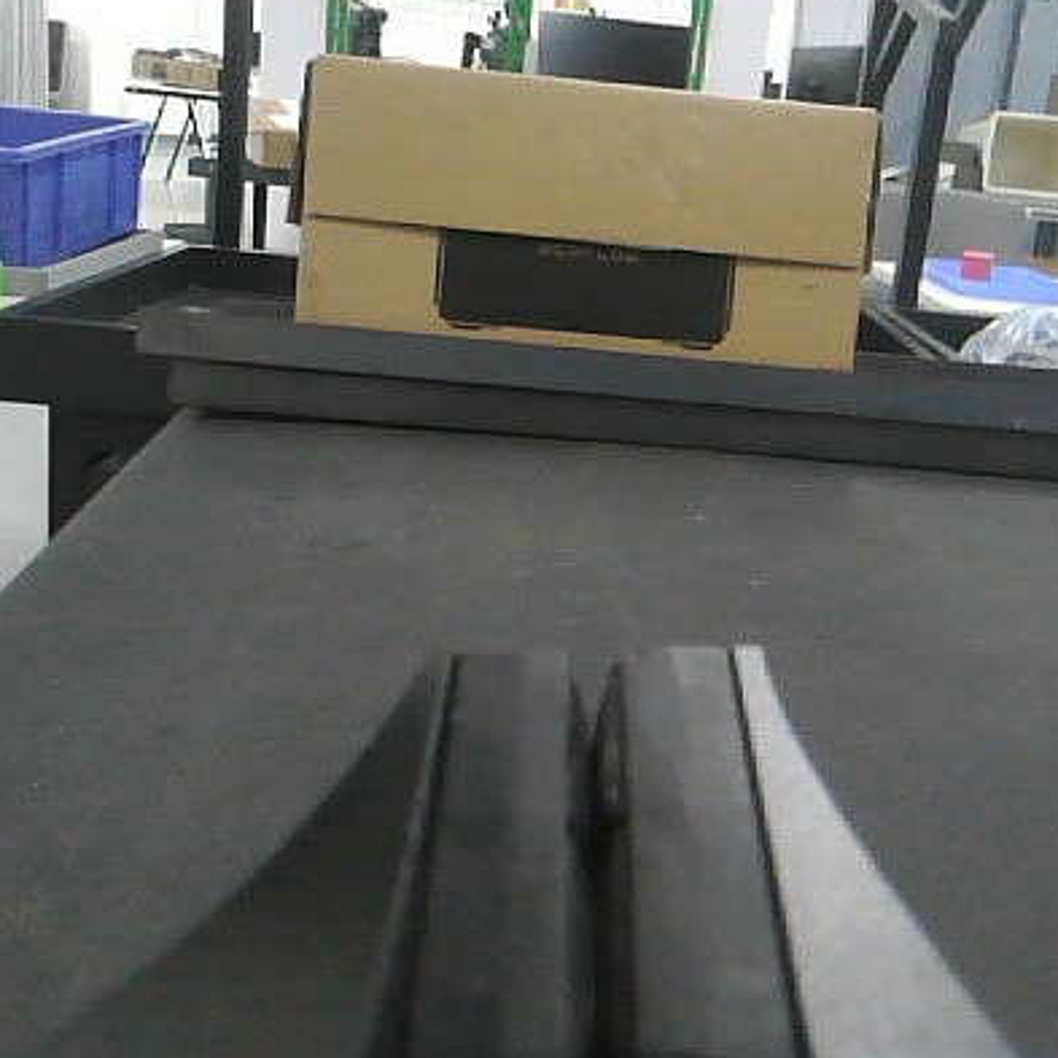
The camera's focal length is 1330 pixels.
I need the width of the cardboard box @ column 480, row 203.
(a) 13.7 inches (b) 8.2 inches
b
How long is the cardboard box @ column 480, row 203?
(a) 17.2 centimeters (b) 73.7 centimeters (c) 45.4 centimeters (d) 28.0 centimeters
c
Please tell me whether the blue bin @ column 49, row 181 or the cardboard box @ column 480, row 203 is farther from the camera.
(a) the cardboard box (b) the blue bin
b
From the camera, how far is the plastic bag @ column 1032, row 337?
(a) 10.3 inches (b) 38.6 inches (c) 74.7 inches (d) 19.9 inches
c
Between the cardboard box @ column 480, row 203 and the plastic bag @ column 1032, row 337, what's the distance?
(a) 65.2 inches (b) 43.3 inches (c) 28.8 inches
b
